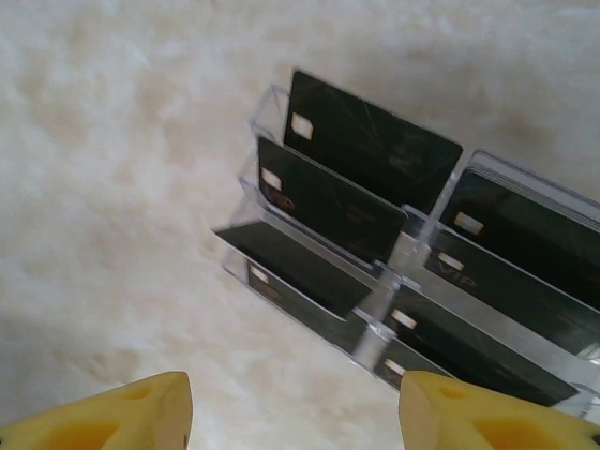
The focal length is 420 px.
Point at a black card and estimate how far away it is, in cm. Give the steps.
Pixel: (381, 152)
Endpoints: (289, 110), (445, 183)
Size in pixels = √((445 − 289)² + (183 − 110)²) = 172 px
Actual size ≈ 8.3 cm
Distance = focal length × actual size / size in pixels = 420 × 8.3 / 172 = 20.3 cm
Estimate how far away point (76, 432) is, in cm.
7.2
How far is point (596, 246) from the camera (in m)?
0.148
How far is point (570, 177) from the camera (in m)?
0.259
